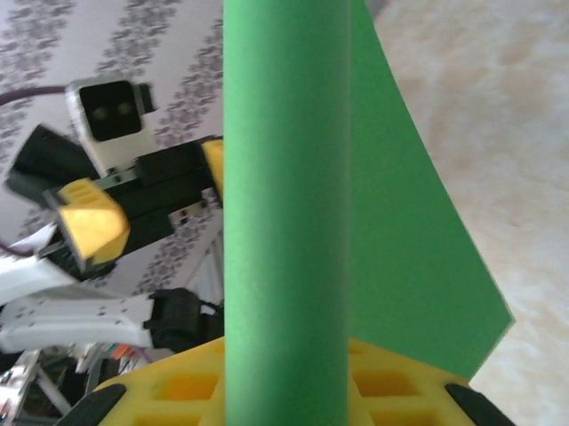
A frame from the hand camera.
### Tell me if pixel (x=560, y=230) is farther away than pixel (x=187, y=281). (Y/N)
N.

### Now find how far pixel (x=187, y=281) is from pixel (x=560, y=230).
0.775 m.

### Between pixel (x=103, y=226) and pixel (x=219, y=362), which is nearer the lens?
Pixel (x=219, y=362).

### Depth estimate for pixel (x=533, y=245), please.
0.283 m.

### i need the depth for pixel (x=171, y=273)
0.862 m.

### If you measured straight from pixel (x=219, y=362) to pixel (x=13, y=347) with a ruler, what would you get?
0.557 m.

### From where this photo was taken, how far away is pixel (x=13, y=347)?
0.473 m.

